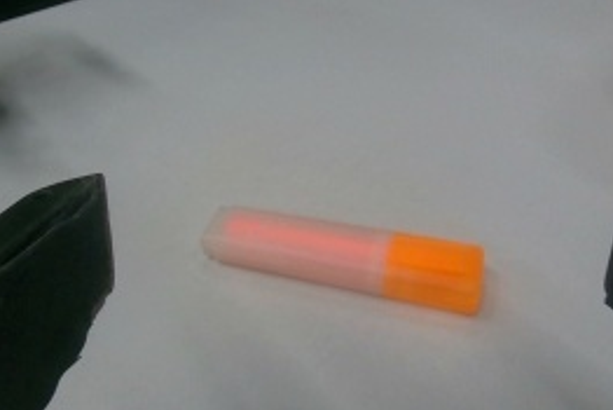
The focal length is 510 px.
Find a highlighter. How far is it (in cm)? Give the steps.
Position in the image: (415, 268)
Endpoints: (205, 235), (482, 281)
Apparent span = √((482 - 205)² + (281 - 235)²) = 281 px
Actual span ≈ 11.4 cm
Depth = focal length × actual span / apparent span = 510 × 11.4 / 281 = 20.7 cm
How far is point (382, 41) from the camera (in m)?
0.380
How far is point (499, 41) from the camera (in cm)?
36.1
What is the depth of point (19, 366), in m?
0.063
